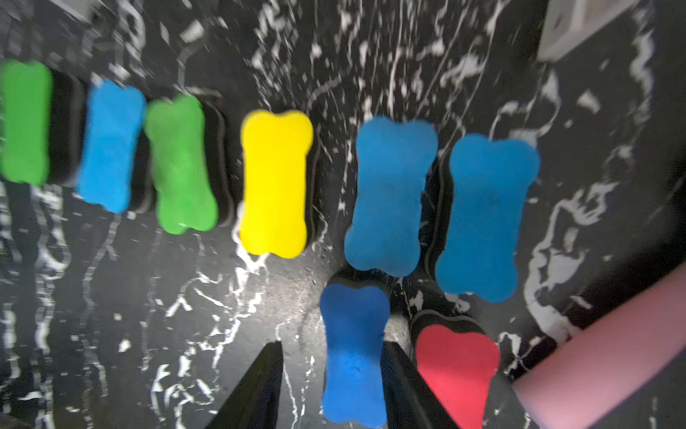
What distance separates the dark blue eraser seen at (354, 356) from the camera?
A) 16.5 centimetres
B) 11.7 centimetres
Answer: B
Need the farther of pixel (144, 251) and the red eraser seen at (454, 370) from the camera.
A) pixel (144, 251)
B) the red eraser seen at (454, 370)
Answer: A
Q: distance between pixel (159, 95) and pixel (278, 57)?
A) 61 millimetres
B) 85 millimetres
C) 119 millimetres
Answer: B
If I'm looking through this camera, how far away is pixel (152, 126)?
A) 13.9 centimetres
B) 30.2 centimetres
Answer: A
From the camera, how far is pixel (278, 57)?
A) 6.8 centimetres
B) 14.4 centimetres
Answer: B
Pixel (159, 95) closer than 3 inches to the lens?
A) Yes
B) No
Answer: B
